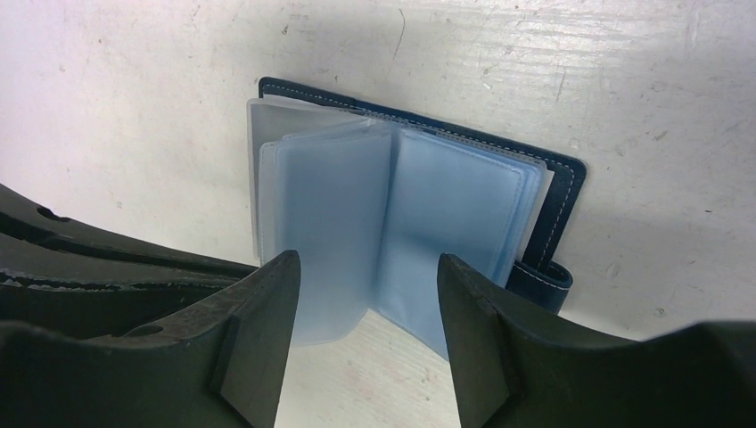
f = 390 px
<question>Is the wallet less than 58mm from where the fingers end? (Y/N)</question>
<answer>Y</answer>
